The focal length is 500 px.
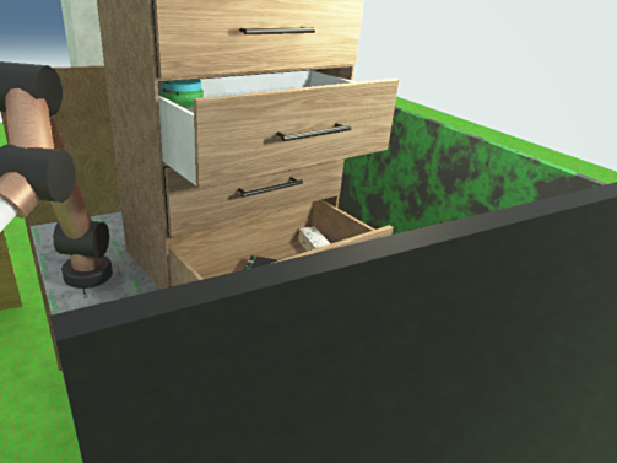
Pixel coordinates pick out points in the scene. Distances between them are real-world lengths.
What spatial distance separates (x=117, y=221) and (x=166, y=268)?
45.6cm

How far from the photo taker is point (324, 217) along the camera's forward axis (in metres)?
1.380

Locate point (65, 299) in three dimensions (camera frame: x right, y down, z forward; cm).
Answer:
(-55.5, 15.4, 110.0)

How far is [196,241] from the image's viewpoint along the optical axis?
1.202m

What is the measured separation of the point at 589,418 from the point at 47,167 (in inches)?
33.19

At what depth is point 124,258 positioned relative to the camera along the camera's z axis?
4.182 feet

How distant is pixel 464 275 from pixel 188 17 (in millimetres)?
745

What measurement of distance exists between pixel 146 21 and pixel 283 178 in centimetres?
45.2

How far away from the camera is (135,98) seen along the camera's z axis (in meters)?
0.995

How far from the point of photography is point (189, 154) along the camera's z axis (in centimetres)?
88.2

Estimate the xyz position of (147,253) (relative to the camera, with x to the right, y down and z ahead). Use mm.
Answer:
(-385, 53, 1170)

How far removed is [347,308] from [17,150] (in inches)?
27.66

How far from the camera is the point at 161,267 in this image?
1.115m

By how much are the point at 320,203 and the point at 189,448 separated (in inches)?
44.18

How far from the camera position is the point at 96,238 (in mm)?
1111

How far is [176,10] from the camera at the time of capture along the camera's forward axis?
866 millimetres

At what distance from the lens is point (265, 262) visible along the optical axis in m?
1.258

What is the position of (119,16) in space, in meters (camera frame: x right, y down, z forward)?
(-0.365, -0.415, 0.960)
